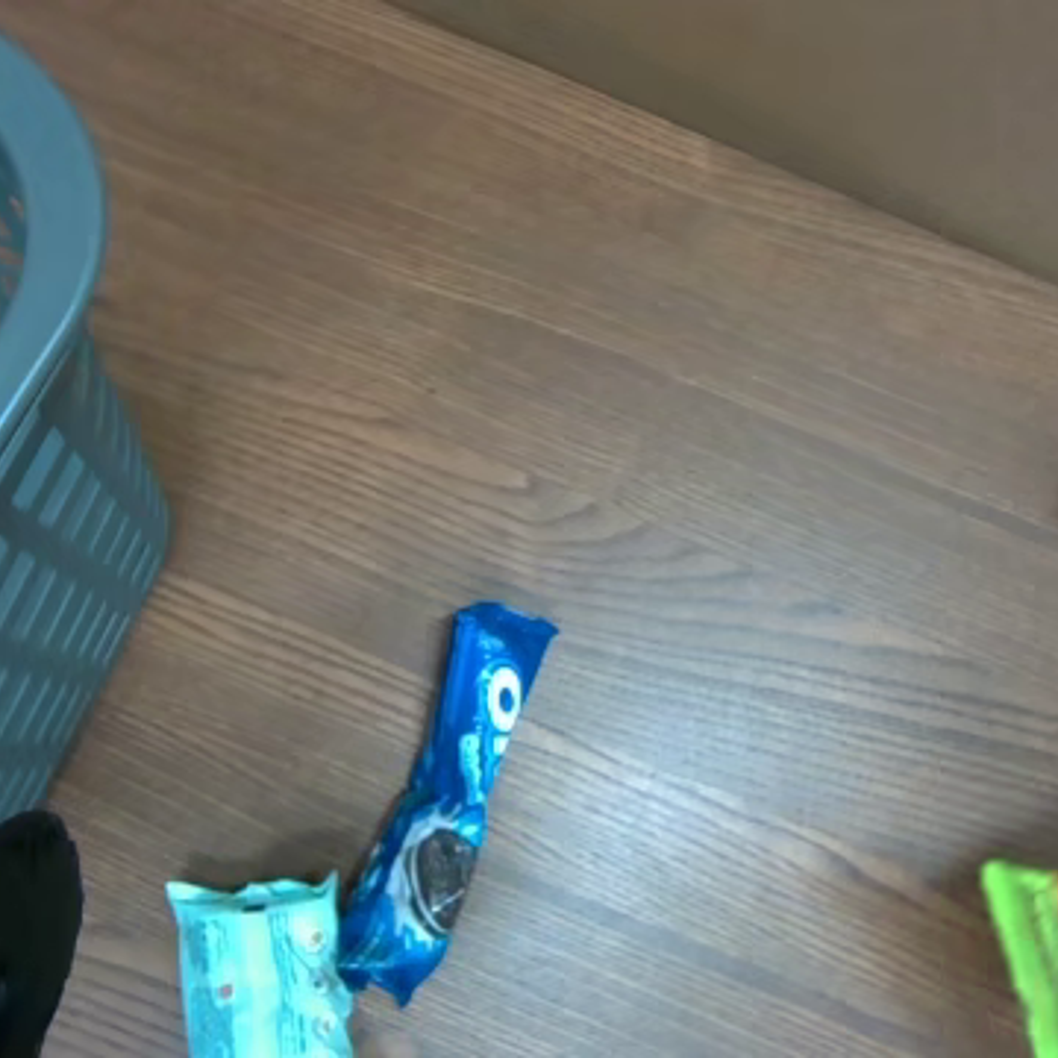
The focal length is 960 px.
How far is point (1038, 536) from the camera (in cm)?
55.5
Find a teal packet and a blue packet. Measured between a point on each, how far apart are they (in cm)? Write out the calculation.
Teal packet: at (265, 994), depth ≈ 40.8 cm
Blue packet: at (409, 891), depth ≈ 42.9 cm
Offset across the image ≈ 7.0 cm
Depth offset = 42.9 - 40.8 = 2.1 cm
Straight-line distance = √(offset across the image² + depth offset²) = √(7.0² + 2.1²) = 7.3 cm
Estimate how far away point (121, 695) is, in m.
0.463
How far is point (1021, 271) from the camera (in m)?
0.605
